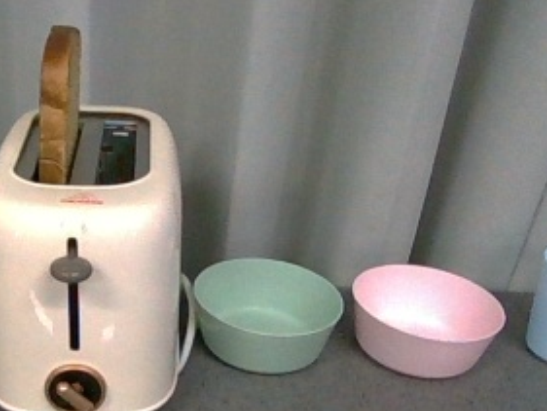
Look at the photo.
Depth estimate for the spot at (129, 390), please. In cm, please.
49.5 cm
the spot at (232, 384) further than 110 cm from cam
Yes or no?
No
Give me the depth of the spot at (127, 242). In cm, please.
45.6 cm
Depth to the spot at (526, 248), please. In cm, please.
77.1 cm
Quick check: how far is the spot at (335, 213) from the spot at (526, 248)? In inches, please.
7.2 in
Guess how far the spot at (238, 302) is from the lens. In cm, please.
68.2 cm
